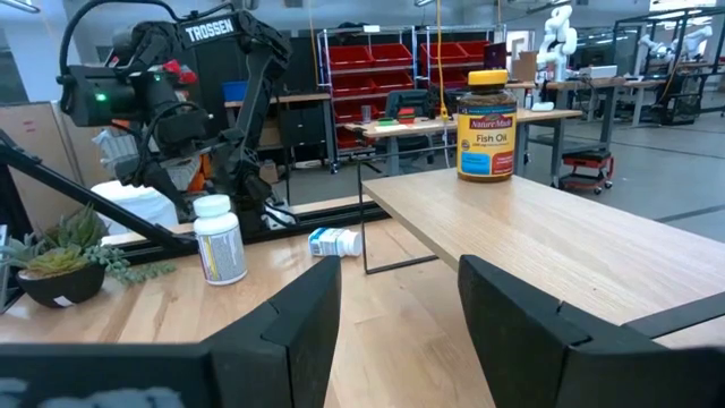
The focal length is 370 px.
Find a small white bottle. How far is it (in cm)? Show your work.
Pixel: (218, 231)
Endpoints: (209, 196), (229, 282)
Span in pixels = √((229 − 209)² + (282 − 196)²) = 88 px
True span ≈ 13.5 cm
Depth = focal length × true span ÷ span in pixels = 370 × 13.5 ÷ 88 = 56.8 cm
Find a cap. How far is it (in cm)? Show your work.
Pixel: (212, 205)
Endpoints: (193, 205), (230, 205)
Span in pixels = 230 − 193 = 37 px
True span ≈ 5.1 cm
Depth = focal length × true span ÷ span in pixels = 370 × 5.1 ÷ 37 = 51.0 cm
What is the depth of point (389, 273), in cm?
55.9
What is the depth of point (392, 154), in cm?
289.2
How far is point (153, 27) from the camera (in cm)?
50.2
